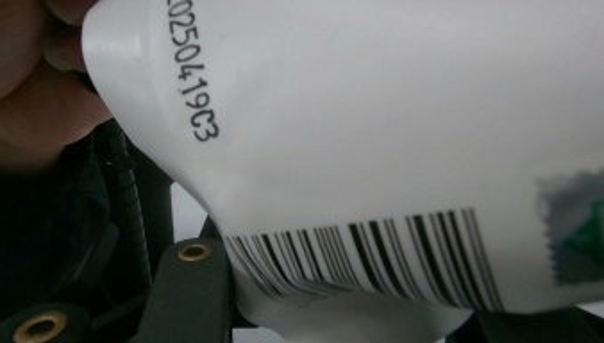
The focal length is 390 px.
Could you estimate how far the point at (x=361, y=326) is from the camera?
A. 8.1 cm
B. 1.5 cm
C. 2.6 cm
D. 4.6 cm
A

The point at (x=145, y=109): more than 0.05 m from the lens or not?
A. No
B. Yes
B

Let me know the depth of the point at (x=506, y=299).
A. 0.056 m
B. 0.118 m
A

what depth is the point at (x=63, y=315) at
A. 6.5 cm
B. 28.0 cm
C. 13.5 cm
A

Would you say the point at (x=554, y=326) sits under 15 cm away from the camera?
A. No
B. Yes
B

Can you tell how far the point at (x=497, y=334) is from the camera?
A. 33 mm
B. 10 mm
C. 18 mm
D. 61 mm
D

